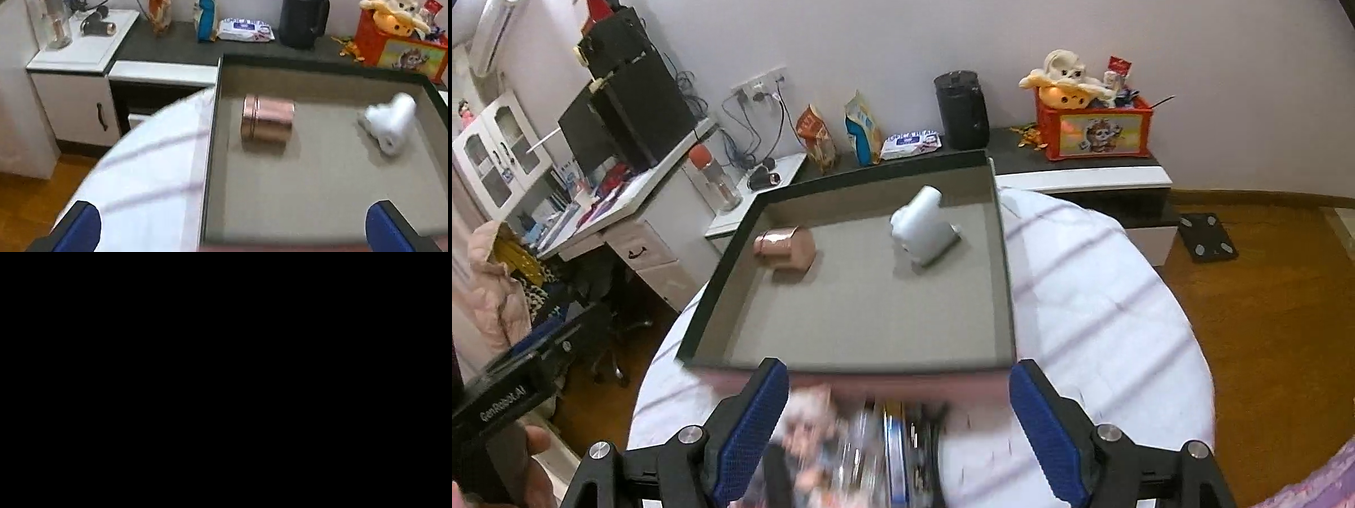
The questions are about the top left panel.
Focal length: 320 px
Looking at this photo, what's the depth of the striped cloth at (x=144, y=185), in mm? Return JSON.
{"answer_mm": 301}
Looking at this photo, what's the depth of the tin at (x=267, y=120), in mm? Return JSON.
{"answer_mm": 326}
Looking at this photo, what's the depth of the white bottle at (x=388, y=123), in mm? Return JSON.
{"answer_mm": 330}
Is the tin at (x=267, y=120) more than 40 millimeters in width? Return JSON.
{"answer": true}
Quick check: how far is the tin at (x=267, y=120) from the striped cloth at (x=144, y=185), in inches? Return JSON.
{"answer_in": 5.5}
